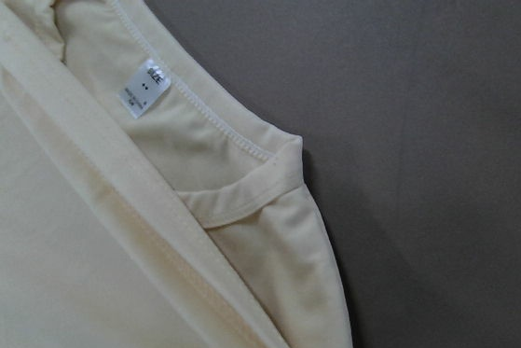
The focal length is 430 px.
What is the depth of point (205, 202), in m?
0.204
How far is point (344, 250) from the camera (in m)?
0.186
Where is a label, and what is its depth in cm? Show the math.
Location: (145, 86)
Edge pixels: (125, 107), (161, 69)
Span in pixels = sqrt((161 - 125)^2 + (107 - 69)^2) = 52 px
Real span ≈ 2.6 cm
Distance from the camera = focal length * real span / span in pixels = 430 * 2.6 / 52 = 21.5 cm
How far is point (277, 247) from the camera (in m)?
0.193
